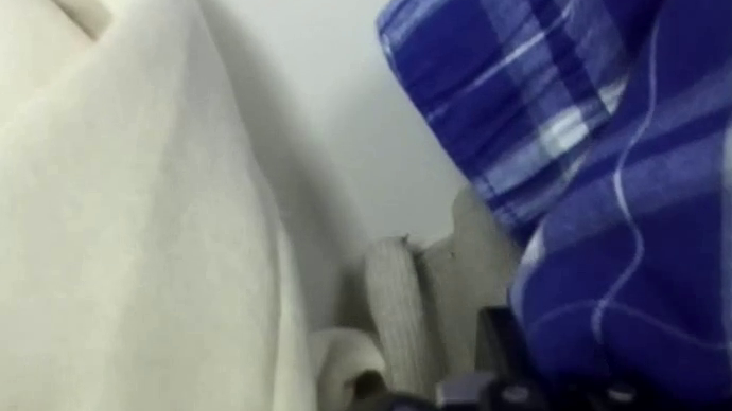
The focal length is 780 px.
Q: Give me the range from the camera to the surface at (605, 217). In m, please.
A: ~0.137 meters
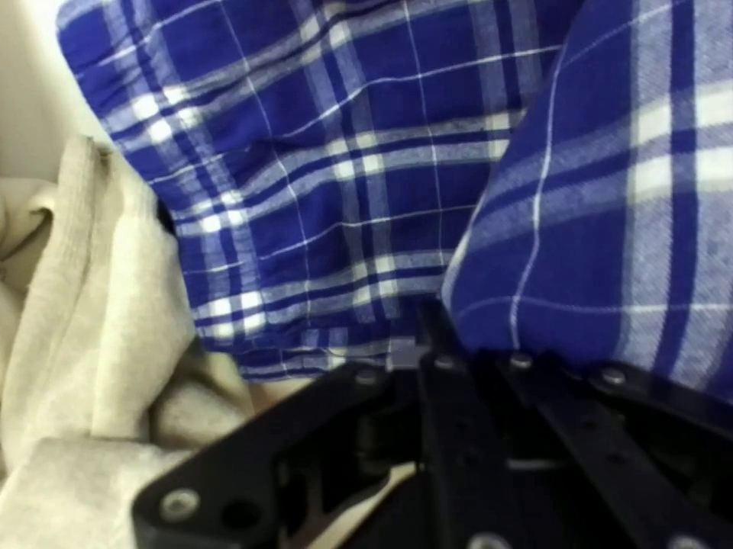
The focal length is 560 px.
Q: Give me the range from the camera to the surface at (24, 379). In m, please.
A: ~0.243 meters
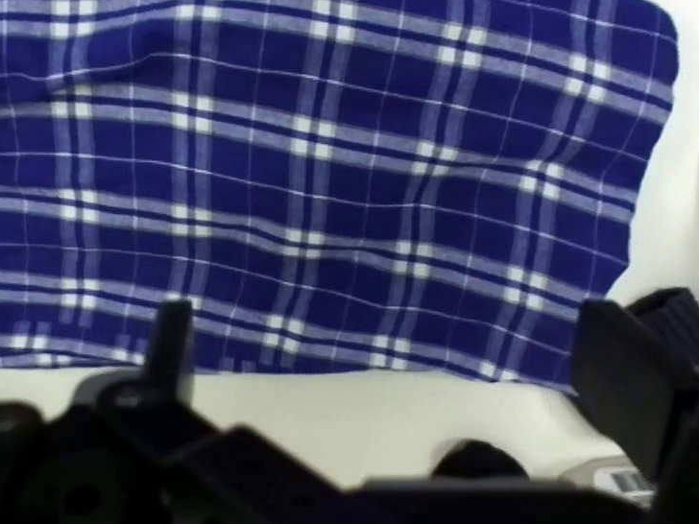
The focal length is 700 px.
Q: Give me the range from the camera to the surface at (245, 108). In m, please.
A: ~0.405 meters
